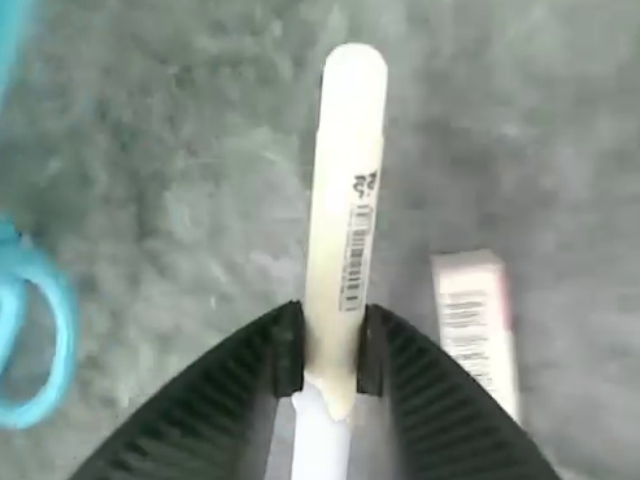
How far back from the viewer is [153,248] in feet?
0.54

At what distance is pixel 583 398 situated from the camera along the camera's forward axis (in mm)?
162

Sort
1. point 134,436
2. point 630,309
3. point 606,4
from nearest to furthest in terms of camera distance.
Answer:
point 134,436, point 606,4, point 630,309

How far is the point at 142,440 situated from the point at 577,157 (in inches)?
4.66

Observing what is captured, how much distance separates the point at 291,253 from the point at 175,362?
4.8 centimetres

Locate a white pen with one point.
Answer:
(349,179)

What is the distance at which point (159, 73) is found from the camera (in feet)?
0.49

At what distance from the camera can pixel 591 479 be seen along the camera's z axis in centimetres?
16.9

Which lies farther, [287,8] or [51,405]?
[51,405]

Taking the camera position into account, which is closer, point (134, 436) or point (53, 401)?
point (134, 436)

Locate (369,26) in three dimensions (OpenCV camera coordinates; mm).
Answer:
(12, -52, 141)

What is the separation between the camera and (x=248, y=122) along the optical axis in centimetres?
15.1

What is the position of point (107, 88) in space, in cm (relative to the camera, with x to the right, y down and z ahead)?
(-5.4, -3.8, 15.2)

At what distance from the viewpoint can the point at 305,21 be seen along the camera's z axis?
0.14 m

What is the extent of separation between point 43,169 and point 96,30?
39mm

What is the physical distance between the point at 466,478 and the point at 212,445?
0.04 metres

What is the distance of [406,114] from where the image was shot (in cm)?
14.6

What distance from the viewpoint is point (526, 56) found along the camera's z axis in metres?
0.14
